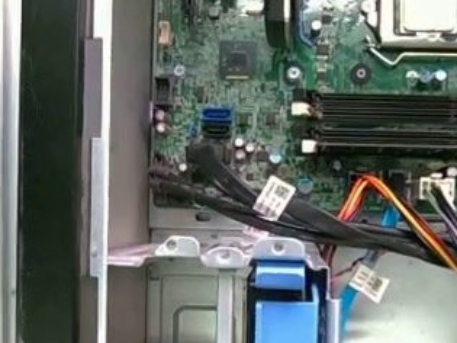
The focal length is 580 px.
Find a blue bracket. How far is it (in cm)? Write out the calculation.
Pixel: (285, 323)
Endpoints: (254, 319), (318, 321)
Apparent span = √((318 - 254)² + (321 - 319)²) = 64 px
True span ≈ 2.2 cm
Depth = focal length · true span / apparent span = 580 · 2.2 / 64 = 19.9 cm
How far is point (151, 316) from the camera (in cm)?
34.9
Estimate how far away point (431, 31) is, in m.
0.327
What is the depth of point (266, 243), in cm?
19.4
